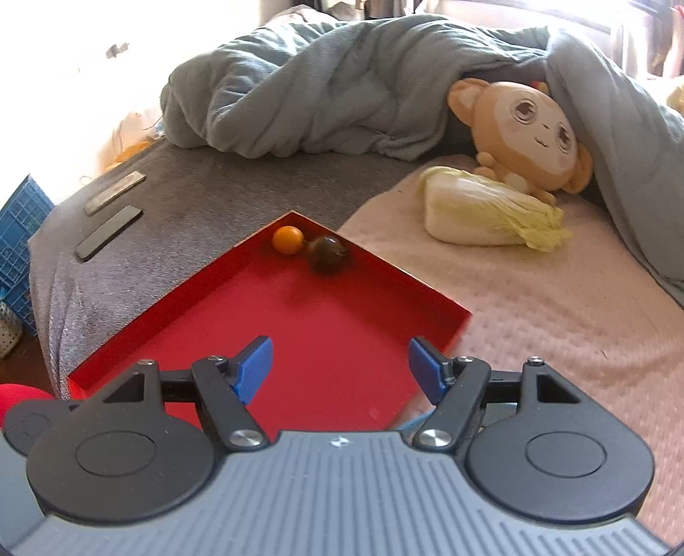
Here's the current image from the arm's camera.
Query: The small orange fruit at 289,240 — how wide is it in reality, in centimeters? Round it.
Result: 4
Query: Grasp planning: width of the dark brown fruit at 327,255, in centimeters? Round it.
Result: 4
